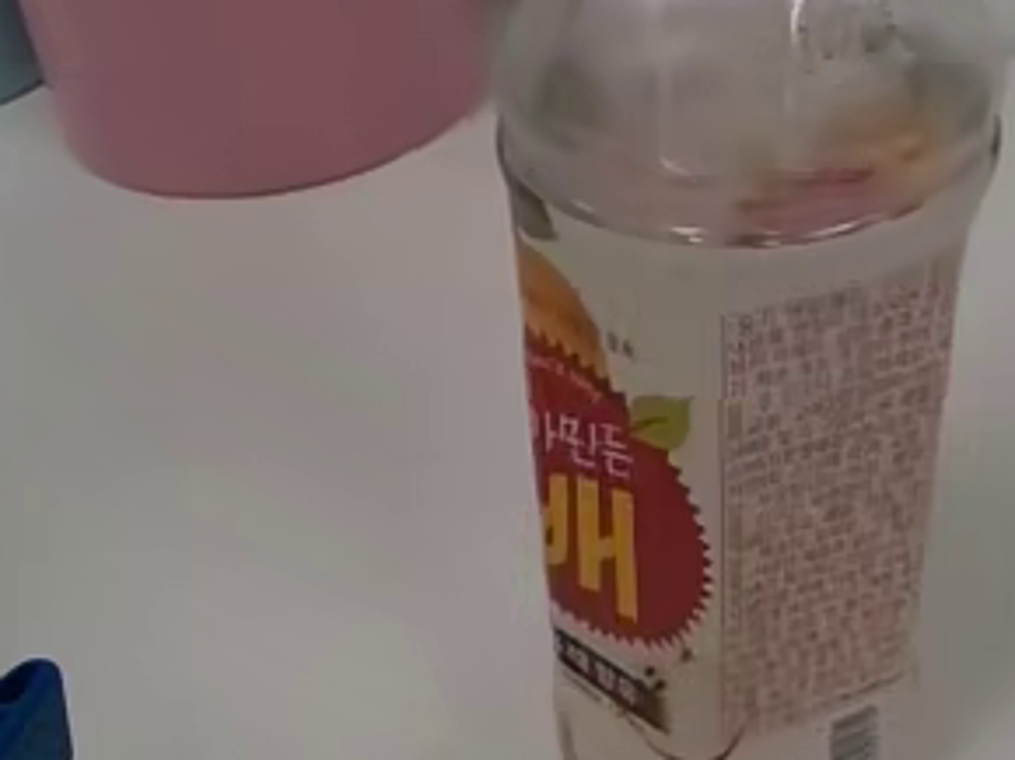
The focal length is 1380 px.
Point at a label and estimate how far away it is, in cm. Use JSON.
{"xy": [733, 509], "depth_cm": 18.5}
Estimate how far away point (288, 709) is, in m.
0.28
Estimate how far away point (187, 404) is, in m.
0.36
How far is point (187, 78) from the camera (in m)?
0.42
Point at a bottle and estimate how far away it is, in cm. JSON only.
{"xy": [750, 134], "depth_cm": 15.9}
